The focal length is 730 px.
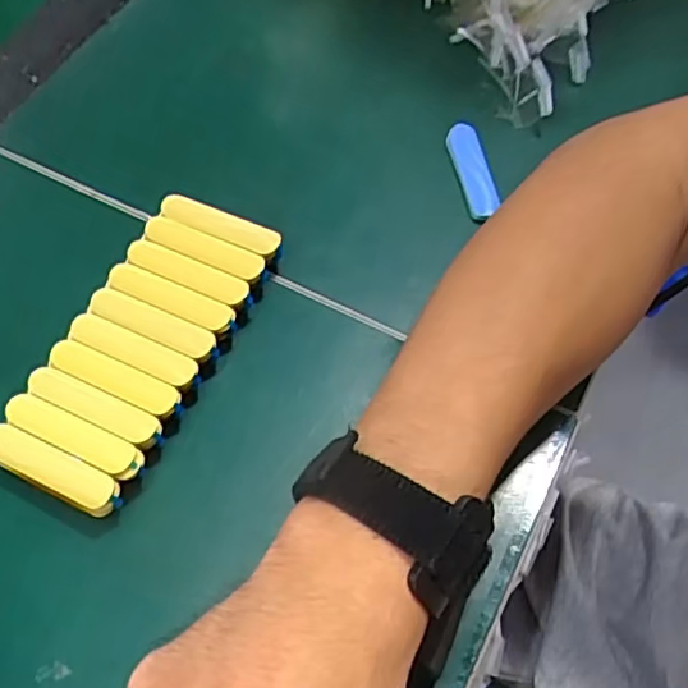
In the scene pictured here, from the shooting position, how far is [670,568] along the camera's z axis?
1.567 feet

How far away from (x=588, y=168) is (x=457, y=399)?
0.121 metres

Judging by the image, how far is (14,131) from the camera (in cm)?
41.5

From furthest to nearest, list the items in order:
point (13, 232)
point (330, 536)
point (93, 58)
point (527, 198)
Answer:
point (93, 58)
point (13, 232)
point (527, 198)
point (330, 536)

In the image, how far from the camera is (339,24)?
0.451 m

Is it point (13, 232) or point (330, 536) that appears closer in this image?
point (330, 536)

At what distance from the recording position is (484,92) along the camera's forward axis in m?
0.429

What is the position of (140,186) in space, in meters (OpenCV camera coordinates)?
(-0.109, -0.084, 0.395)

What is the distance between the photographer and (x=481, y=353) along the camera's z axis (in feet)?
0.832

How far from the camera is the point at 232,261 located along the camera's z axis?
35.1 cm

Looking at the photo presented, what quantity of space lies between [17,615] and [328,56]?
0.338 meters

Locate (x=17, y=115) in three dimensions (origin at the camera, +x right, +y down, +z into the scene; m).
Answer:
(-0.184, -0.128, 0.419)

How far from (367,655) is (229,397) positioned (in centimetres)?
15.3

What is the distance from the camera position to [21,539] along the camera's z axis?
11.96 inches

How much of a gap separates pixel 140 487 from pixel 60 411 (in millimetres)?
47

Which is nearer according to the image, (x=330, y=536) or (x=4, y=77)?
(x=330, y=536)

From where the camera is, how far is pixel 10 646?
0.285 metres

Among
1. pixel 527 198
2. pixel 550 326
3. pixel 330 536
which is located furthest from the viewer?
pixel 527 198

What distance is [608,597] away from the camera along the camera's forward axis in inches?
19.35

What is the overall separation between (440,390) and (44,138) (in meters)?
0.288

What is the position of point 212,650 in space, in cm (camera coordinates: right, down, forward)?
(-4.0, 9.3, 21.8)

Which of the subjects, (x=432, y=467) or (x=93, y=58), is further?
(x=93, y=58)

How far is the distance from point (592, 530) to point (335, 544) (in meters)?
0.350
